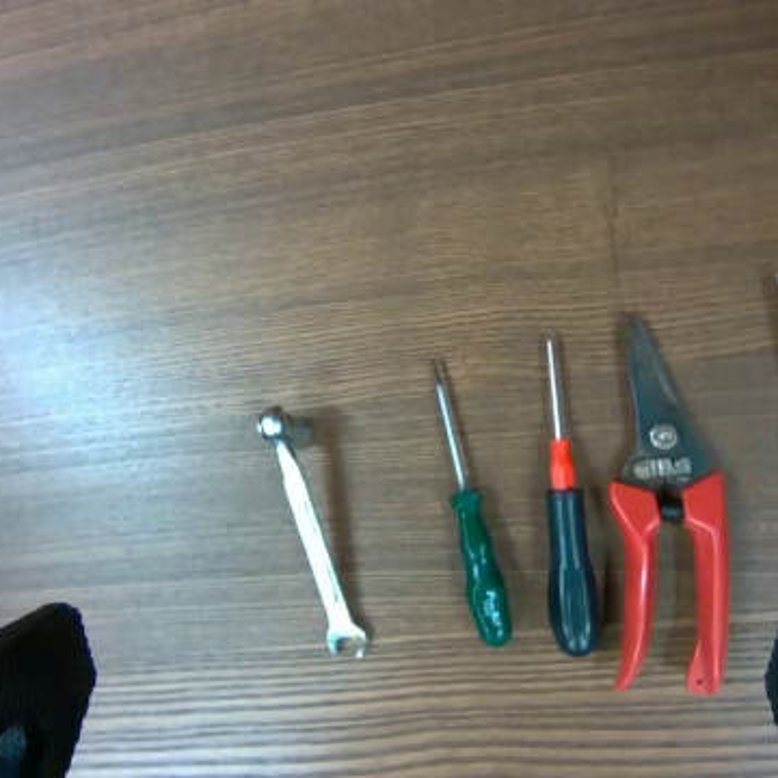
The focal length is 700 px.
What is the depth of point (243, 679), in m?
0.354
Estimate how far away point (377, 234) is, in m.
0.354
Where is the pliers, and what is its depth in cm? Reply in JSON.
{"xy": [666, 487], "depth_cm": 31.8}
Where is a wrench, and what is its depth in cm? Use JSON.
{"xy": [284, 431], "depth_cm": 32.8}
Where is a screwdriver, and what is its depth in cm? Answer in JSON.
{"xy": [489, 604], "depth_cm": 32.1}
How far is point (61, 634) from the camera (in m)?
0.088
